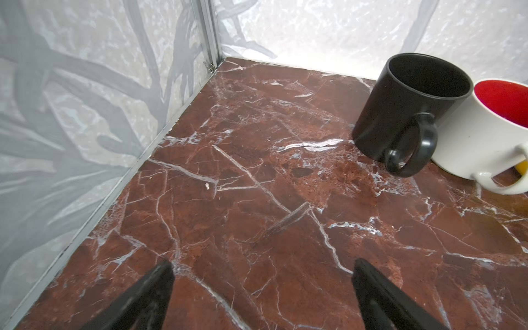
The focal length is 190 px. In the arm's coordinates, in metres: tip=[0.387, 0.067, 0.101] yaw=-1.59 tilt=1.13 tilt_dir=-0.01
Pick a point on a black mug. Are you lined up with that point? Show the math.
Black mug: pixel (411, 105)
Going straight down, the gripper lands at: (262, 293)
Error right in the image ≈ 0.150 m
Error up in the image ≈ 0.138 m
Image right, in the arm's axes = (cos(yaw), sin(yaw)) = (cos(-1.59), sin(-1.59)) = (-0.019, -1.000)
Image up, in the arm's axes = (-sin(yaw), cos(yaw)) = (1.000, -0.019)
Move = error right × image right + error up × image up = 0.150 × (-0.019, -1.000) + 0.138 × (1.000, -0.019) = (0.135, -0.153) m
New position = tip + move = (0.387, 0.067) + (0.135, -0.153) = (0.522, -0.086) m
Length of the move = √(0.135² + (-0.153)²) = 0.204 m
Lined up (within 0.02 m)? 0.204 ≥ 0.02, so no
